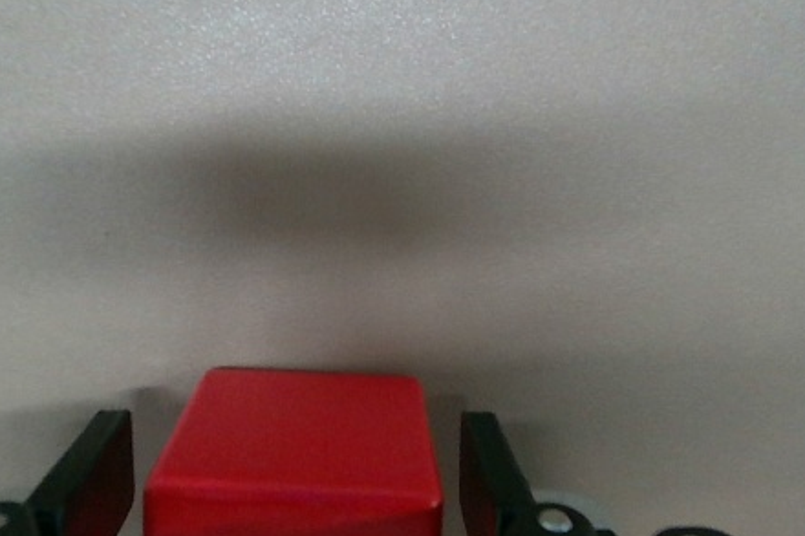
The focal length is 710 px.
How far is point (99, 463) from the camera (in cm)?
13.5
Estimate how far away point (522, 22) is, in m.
0.153
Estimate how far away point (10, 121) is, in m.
0.156
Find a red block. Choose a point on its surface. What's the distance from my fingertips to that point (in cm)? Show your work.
Where the fingertips would meet: at (296, 440), depth ≈ 16.4 cm
Red block: at (291, 493), depth ≈ 11.2 cm
Ahead = object depth - fingertip depth = 11.2 - 16.4 = -5.2 cm
Right of the fingertips ≈ 0.3 cm
Down from the fingertips ≈ -1.1 cm
Distance = sqrt(ahead^2 + right^2 + down^2) = sqrt((-5.2)^2 + 0.3^2 + (-1.1)^2) = 5.3 cm
